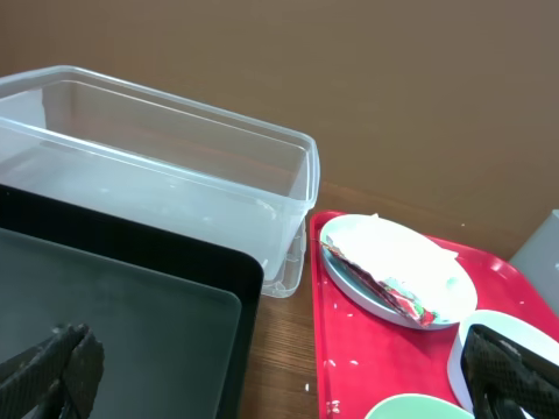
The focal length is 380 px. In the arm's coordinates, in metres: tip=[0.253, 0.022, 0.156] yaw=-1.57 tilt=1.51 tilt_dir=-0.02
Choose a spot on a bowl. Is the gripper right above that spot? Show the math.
Bowl: at (500, 321)
Going straight down, the gripper lands: below the picture
Gap right in the picture ≈ 0.243 m
Gap up in the picture ≈ 0.183 m
Picture right, in the arm's axes = (cos(yaw), sin(yaw)) = (cos(-1.57), sin(-1.57)) = (0.001, -1.000)
Picture up, in the arm's axes = (-sin(yaw), cos(yaw)) = (1.000, 0.001)
Move = gap right * picture right + gap up * picture up = 0.243 * (0.001, -1.000) + 0.183 * (1.000, 0.001) = (0.183, -0.243) m
Goal = tip + move = (0.253, 0.022) + (0.183, -0.243) = (0.436, -0.221) m
Distance to move = sqrt(0.183^2 + (-0.243)^2) = 0.304 m
Lined up (within 0.02 m)? 0.304 >= 0.02, so no
